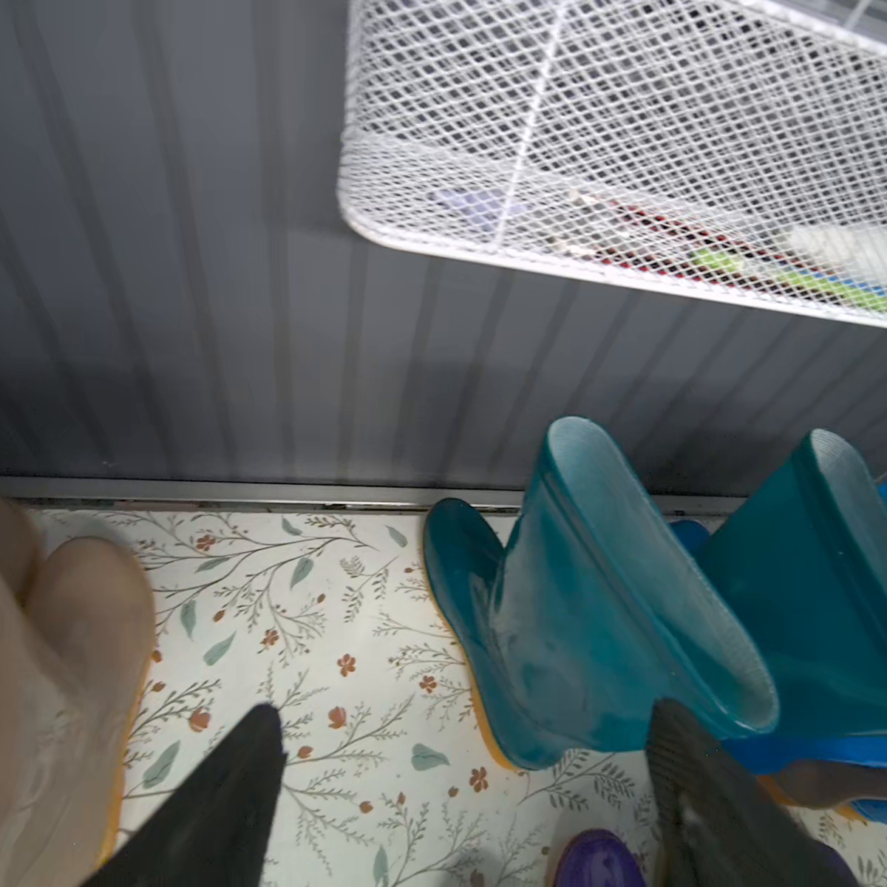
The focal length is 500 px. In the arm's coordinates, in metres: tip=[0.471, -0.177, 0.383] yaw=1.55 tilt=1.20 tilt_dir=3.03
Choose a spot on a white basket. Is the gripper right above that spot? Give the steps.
White basket: pixel (710, 149)
Going straight down, the gripper lands at: (345, 860)
Error right in the picture ≈ 0.100 m
Error up in the picture ≈ 0.206 m
Picture right, in the arm's axes = (cos(yaw), sin(yaw)) = (cos(1.55), sin(1.55)) = (0.021, 1.000)
Picture up, in the arm's axes = (-sin(yaw), cos(yaw)) = (-1.000, 0.021)
Move = error right × picture right + error up × picture up = 0.100 × (0.021, 1.000) + 0.206 × (-1.000, 0.021) = (-0.204, 0.104) m
Target = tip + move = (0.471, -0.177) + (-0.204, 0.104) = (0.267, -0.073) m
Length of the move = √((-0.204)² + 0.104²) = 0.229 m
Lined up (within 0.02 m)? 0.229 ≥ 0.02, so no
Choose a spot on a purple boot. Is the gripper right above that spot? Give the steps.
Purple boot: pixel (602, 848)
Going straight down, the gripper lands at: (345, 860)
Error right in the picture ≈ 0.184 m
Error up in the picture ≈ 0.007 m
Picture right, in the arm's axes = (cos(yaw), sin(yaw)) = (cos(1.55), sin(1.55)) = (0.021, 1.000)
Picture up, in the arm's axes = (-sin(yaw), cos(yaw)) = (-1.000, 0.021)
Move = error right × picture right + error up × picture up = 0.184 × (0.021, 1.000) + 0.007 × (-1.000, 0.021) = (-0.003, 0.184) m
Target = tip + move = (0.471, -0.177) + (-0.003, 0.184) = (0.468, 0.007) m
Length of the move = √((-0.003)² + 0.184²) = 0.184 m
Lined up (within 0.02 m)? 0.184 ≥ 0.02, so no
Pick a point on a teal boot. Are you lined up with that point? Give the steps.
Teal boot: pixel (592, 623)
Going straight down, the gripper lands at: (345, 860)
Error right in the picture ≈ 0.101 m
Error up in the picture ≈ 0.080 m
Picture right, in the arm's axes = (cos(yaw), sin(yaw)) = (cos(1.55), sin(1.55)) = (0.021, 1.000)
Picture up, in the arm's axes = (-sin(yaw), cos(yaw)) = (-1.000, 0.021)
Move = error right × picture right + error up × picture up = 0.101 × (0.021, 1.000) + 0.080 × (-1.000, 0.021) = (-0.078, 0.103) m
Target = tip + move = (0.471, -0.177) + (-0.078, 0.103) = (0.393, -0.074) m
Length of the move = √((-0.078)² + 0.103²) = 0.129 m
Lined up (within 0.02 m)? 0.129 ≥ 0.02, so no
